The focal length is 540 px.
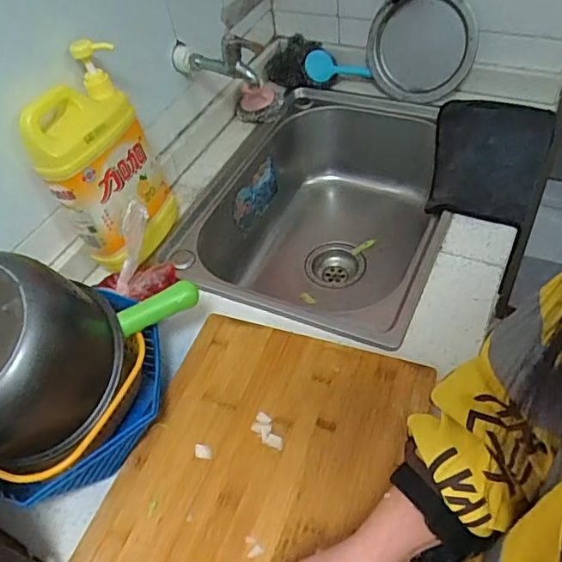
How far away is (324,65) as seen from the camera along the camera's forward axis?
0.95m

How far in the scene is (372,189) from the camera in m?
1.04

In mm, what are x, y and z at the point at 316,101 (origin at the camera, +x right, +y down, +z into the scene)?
(65, -326, 975)

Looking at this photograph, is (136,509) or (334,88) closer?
(136,509)

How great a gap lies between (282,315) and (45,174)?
325 millimetres

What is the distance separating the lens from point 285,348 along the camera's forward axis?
625mm

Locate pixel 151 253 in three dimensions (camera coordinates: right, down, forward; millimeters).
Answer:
(-187, -39, 776)

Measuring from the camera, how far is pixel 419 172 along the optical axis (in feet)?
3.42

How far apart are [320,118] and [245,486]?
689 mm

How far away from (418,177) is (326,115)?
8.83 inches

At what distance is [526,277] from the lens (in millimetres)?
1576

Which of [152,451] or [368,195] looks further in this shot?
[368,195]

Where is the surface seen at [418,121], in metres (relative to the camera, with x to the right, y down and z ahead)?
(0.240, -0.277, 0.932)

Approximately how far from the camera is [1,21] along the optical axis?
0.72 metres

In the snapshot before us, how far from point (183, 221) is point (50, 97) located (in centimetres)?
26.9

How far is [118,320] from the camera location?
1.809ft

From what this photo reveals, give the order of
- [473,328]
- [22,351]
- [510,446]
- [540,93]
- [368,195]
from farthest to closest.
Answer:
[368,195], [540,93], [473,328], [22,351], [510,446]

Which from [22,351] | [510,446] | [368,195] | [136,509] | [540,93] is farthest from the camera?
[368,195]

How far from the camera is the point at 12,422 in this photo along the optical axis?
1.506 ft

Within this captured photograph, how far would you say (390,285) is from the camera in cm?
91.4

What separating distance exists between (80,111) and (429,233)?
473 millimetres

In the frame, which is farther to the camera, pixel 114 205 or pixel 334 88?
pixel 334 88

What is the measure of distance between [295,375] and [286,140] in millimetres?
558
